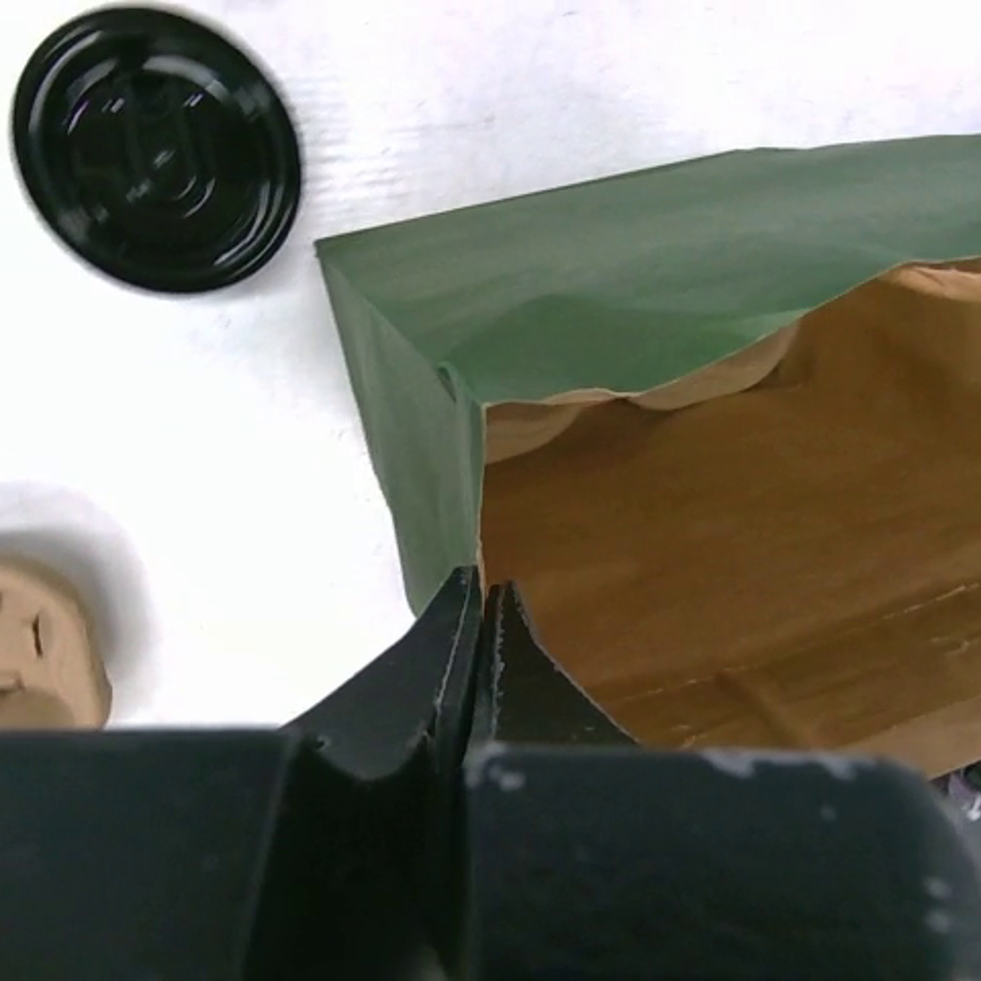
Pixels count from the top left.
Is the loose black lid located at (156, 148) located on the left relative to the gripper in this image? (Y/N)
Y
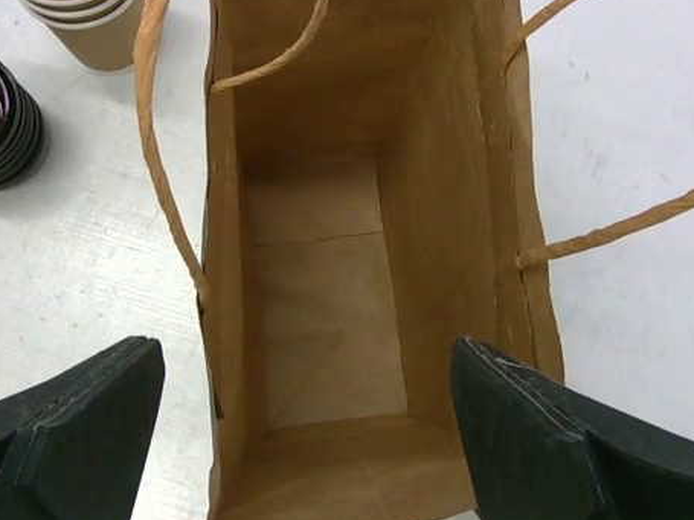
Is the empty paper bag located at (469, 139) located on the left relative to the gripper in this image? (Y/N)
N
